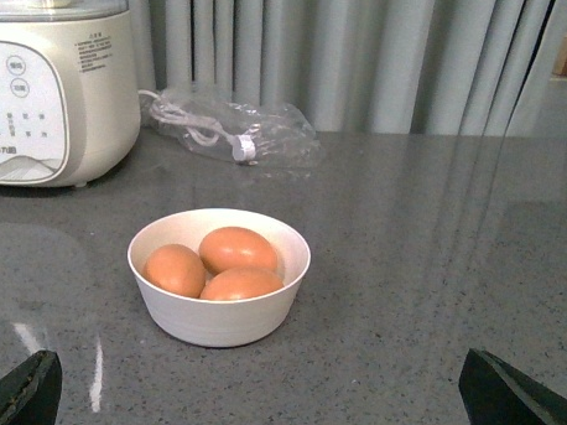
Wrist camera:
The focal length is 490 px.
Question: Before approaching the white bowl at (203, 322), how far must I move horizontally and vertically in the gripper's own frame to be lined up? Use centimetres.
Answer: 1.3 left, then 11.1 down

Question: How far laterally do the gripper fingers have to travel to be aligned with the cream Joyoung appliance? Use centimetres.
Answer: 17.7 left

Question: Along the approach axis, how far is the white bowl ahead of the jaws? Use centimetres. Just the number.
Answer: 15.6

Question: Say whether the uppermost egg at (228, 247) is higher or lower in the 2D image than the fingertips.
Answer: higher

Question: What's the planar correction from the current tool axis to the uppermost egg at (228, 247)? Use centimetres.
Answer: 0.3 right, then 10.1 down

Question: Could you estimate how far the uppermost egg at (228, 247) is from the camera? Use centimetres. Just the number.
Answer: 34.8

